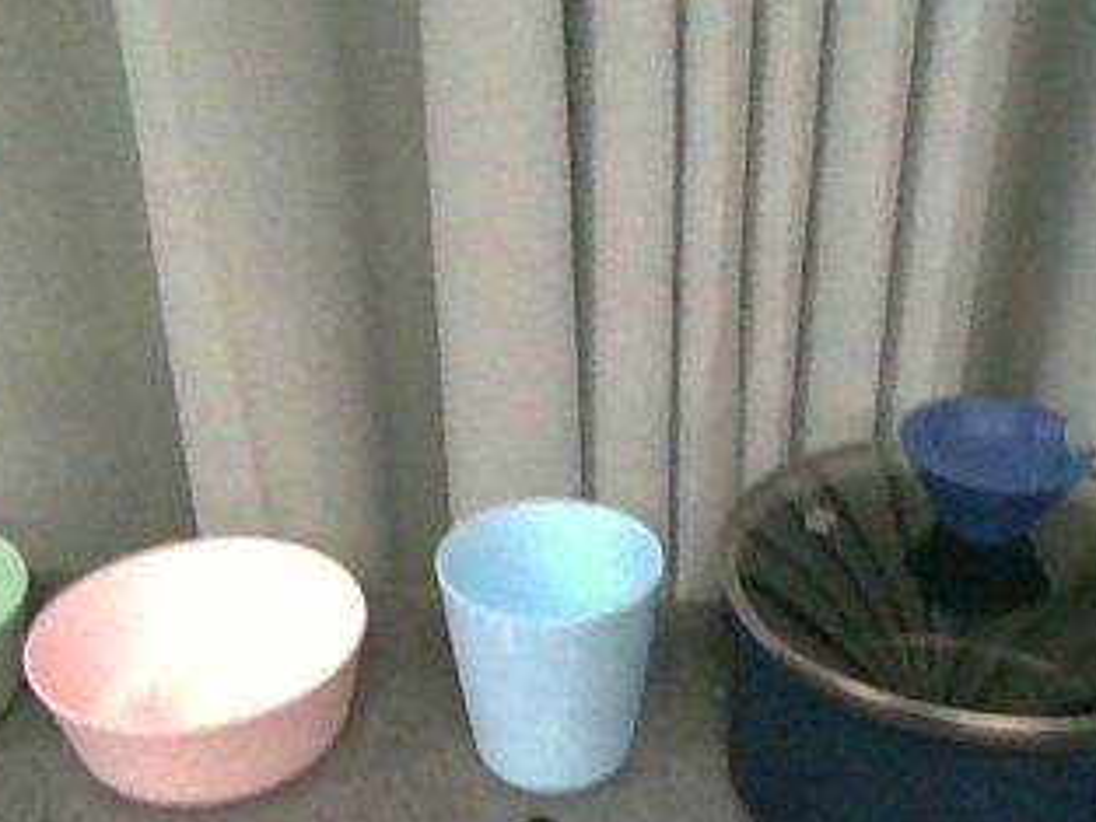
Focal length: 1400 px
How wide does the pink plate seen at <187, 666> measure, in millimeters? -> Approximately 111 mm
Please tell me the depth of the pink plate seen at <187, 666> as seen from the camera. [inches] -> Approximately 21.2 in
